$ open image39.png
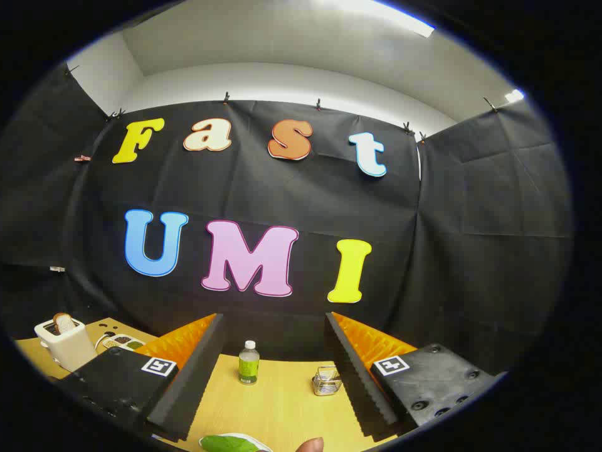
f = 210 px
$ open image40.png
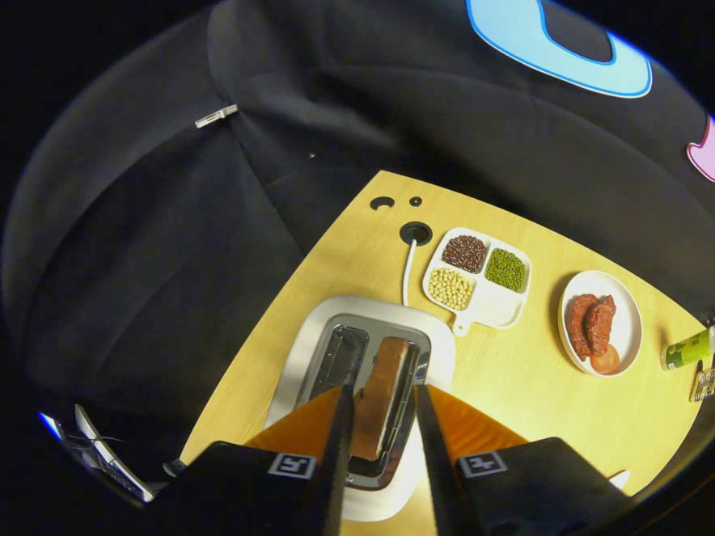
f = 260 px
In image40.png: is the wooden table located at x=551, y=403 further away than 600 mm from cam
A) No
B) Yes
A)
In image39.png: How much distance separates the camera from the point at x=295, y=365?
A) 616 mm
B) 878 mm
A)
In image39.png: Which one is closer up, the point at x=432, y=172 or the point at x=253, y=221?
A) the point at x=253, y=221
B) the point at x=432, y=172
A)
